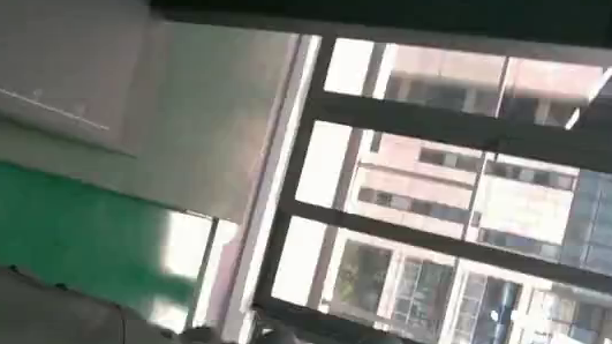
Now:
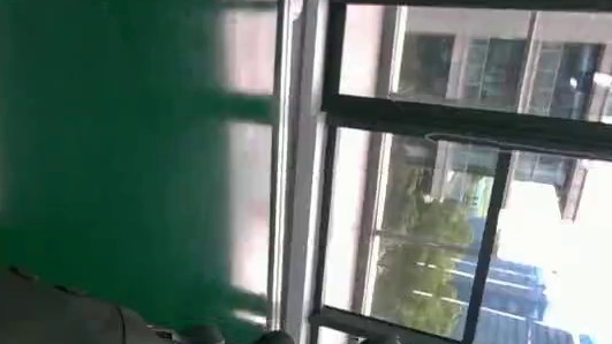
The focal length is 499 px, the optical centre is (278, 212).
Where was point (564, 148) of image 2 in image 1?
out of view
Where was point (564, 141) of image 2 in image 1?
out of view
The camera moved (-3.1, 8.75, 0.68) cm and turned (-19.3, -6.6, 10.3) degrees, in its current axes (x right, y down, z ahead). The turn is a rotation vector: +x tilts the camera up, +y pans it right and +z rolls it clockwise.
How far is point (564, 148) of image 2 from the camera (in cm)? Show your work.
In image 1: out of view, so can't triangulate
Depth ~ 238.5 cm
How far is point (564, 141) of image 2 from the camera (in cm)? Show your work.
In image 1: out of view, so can't triangulate
Depth ~ 239.5 cm
